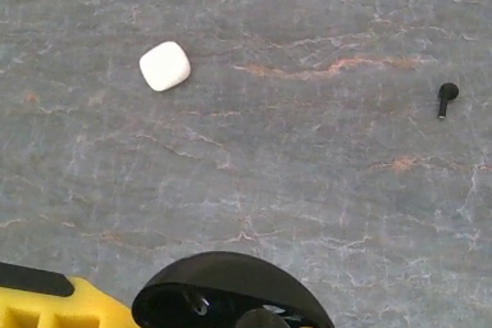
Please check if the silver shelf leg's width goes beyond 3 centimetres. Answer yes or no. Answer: can't see any silver shelf leg
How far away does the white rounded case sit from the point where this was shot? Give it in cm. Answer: 48.6
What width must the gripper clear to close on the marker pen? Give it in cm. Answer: marker pen not visible
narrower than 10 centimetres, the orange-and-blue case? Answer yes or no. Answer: not in the image
